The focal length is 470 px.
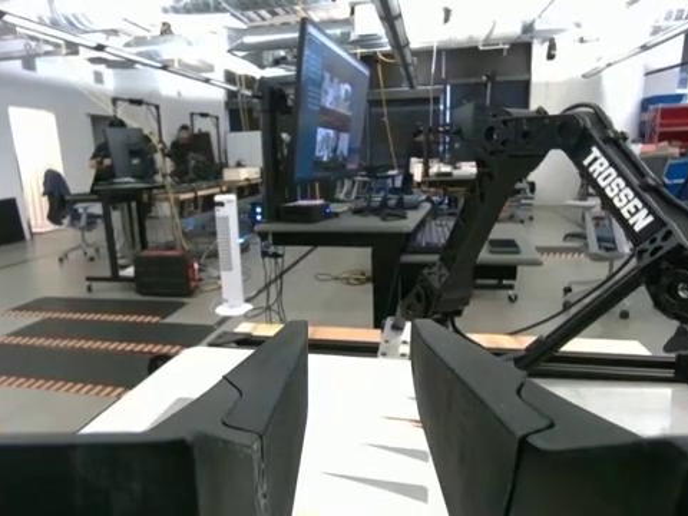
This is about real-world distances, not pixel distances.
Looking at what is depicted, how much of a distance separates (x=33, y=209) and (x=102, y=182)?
250.9 cm

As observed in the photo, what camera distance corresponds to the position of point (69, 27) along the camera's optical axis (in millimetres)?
4581

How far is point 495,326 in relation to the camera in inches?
121.99

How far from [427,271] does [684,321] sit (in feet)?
1.111

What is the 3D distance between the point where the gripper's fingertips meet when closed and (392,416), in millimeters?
491

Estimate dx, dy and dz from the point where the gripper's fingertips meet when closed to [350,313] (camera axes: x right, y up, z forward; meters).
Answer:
(0.036, -0.371, 3.187)

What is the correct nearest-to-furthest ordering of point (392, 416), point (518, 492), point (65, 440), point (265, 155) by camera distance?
point (65, 440)
point (518, 492)
point (392, 416)
point (265, 155)

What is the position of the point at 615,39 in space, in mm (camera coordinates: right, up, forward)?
(3029, 2442, 5299)

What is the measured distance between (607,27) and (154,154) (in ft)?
16.582

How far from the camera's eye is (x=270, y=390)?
69 mm

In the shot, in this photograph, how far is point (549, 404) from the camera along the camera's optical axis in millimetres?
68

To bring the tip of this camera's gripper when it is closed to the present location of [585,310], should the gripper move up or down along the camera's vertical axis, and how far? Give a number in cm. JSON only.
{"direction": "down", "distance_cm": 5.5}

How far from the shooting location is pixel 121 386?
2.449 m

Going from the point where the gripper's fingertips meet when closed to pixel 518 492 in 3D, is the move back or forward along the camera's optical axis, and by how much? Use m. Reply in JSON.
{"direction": "back", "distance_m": 0.047}

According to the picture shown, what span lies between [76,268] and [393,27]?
4.182 metres

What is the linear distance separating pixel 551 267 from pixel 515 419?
477.7 cm

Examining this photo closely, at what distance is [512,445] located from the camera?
0.063 m

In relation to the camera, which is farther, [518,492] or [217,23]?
[217,23]

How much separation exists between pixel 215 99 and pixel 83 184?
6.526 feet

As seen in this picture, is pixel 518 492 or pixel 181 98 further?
pixel 181 98

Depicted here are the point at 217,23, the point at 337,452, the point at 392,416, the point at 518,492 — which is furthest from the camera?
the point at 217,23

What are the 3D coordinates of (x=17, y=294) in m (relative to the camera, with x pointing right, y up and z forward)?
(-3.030, -0.339, 4.142)

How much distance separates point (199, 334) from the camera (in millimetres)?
3161

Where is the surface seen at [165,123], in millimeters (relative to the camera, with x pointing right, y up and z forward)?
(-2175, 1630, 5555)

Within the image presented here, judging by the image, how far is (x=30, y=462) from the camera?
34 mm

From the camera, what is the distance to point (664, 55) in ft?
17.395

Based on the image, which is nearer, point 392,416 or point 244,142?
point 392,416
